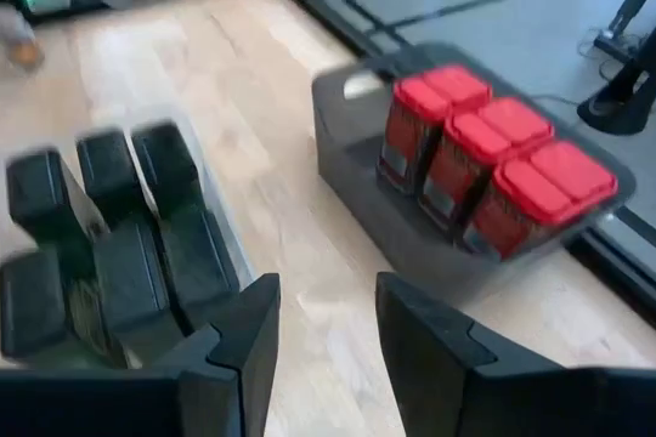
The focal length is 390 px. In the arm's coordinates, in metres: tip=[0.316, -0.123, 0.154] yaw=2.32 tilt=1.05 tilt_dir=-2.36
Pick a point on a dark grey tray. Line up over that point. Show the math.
Dark grey tray: pixel (448, 271)
Going straight down, the gripper lands at: (319, 422)
Offset right in the image ~ 0.077 m
Offset up in the image ~ 0.066 m
Image right, in the arm's axes = (cos(yaw), sin(yaw)) = (cos(2.32), sin(2.32)) = (-0.681, 0.732)
Image up, in the arm's axes = (-sin(yaw), cos(yaw)) = (-0.732, -0.681)
Move = offset right * image right + offset up * image up = 0.077 * (-0.681, 0.732) + 0.066 * (-0.732, -0.681) = (-0.101, 0.011) m
Goal = tip + move = (0.316, -0.123) + (-0.101, 0.011) = (0.215, -0.112) m
Length of the move = sqrt((-0.101)**2 + 0.011**2) = 0.102 m
Lined up before moving (within 0.02 m)? 0.102 >= 0.02, so no
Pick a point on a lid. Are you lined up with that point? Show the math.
Lid: pixel (519, 123)
Going straight down, the gripper lands at: (319, 422)
Offset right in the image ~ 0.141 m
Offset up in the image ~ 0.165 m
Image right, in the arm's axes = (cos(yaw), sin(yaw)) = (cos(2.32), sin(2.32)) = (-0.681, 0.732)
Image up, in the arm's axes = (-sin(yaw), cos(yaw)) = (-0.732, -0.681)
Move = offset right * image right + offset up * image up = 0.141 * (-0.681, 0.732) + 0.165 * (-0.732, -0.681) = (-0.217, -0.009) m
Goal = tip + move = (0.316, -0.123) + (-0.217, -0.009) = (0.099, -0.132) m
Length of the move = sqrt((-0.217)**2 + (-0.009)**2) = 0.217 m
Lined up (within 0.02 m)? 0.217 >= 0.02, so no
